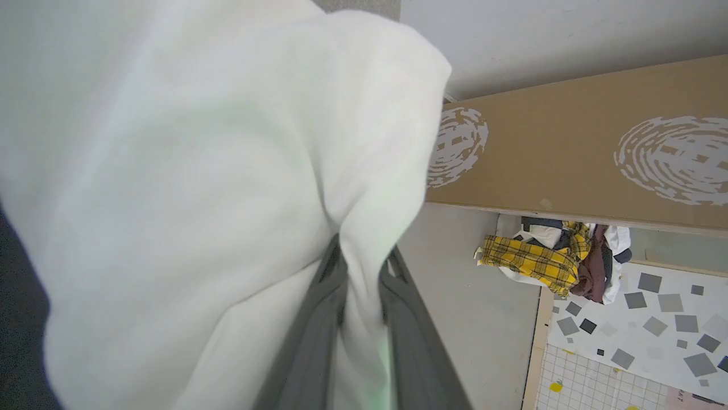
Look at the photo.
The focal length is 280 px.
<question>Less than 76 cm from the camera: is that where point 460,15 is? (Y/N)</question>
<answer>Y</answer>
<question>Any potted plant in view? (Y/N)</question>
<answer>N</answer>
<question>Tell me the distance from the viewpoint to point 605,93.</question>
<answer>approximately 42.8 cm</answer>
